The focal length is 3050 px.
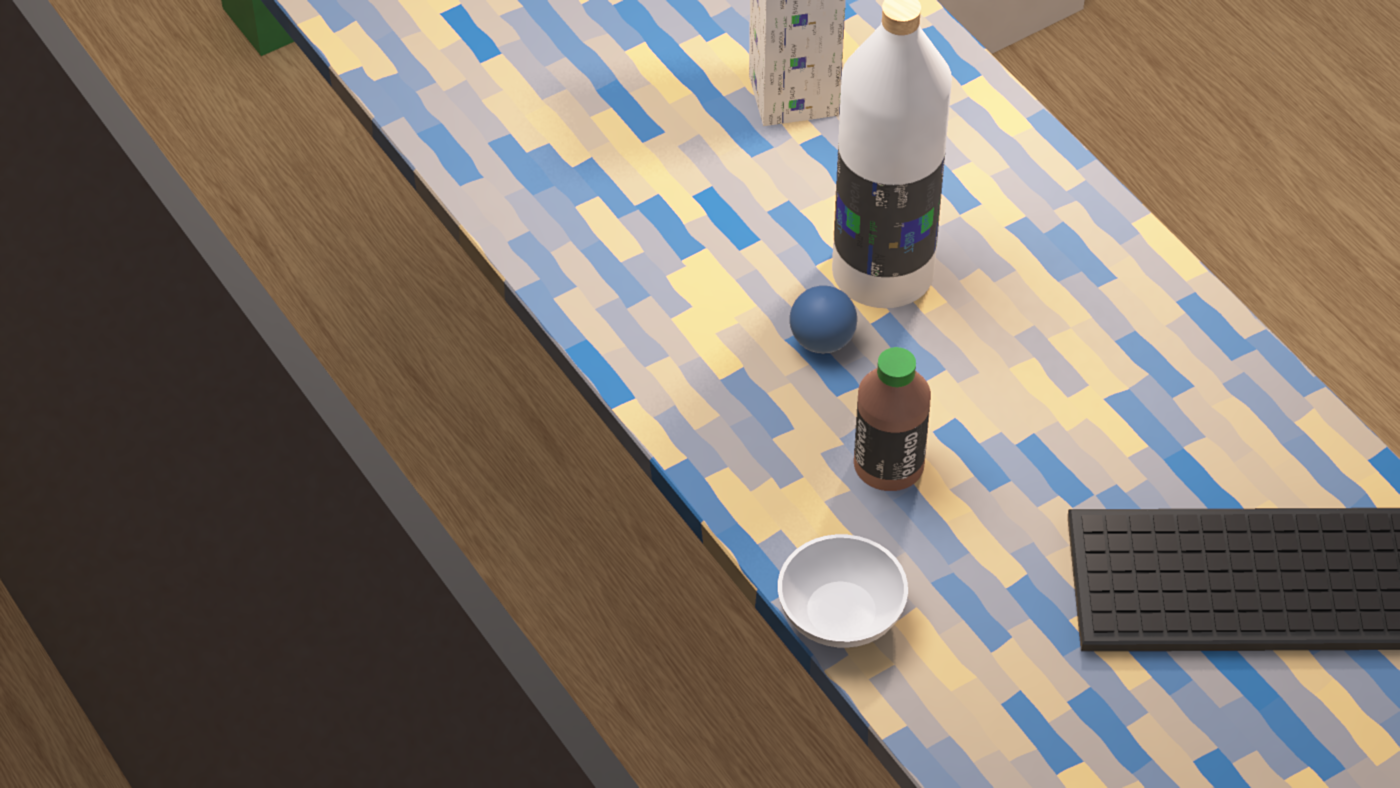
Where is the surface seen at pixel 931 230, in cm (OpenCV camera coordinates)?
(19.3, -13.6, 253.7)

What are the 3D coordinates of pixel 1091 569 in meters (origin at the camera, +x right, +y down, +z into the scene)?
(0.308, 0.138, 2.398)

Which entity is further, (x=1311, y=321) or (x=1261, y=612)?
(x=1311, y=321)

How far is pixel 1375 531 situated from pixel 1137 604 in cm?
20.7

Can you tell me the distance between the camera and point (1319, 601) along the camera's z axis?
2.38 m

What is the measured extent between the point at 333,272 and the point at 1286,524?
64.23 inches

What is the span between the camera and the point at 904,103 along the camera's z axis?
2401 millimetres

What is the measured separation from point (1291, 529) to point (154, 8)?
6.895 feet

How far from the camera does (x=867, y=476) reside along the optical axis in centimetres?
246.3

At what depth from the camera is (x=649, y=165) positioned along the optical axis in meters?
2.69

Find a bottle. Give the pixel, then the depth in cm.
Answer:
(890,162), 244.6 cm

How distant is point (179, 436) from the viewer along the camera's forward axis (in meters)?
2.23

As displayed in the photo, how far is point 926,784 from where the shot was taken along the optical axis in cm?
229.6

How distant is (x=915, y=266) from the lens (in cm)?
255.6

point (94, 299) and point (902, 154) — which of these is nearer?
point (94, 299)

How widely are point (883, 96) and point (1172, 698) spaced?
1.706 feet

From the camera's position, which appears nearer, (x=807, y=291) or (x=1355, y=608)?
(x=1355, y=608)

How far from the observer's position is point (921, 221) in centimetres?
251.4

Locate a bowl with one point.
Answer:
(842,590)
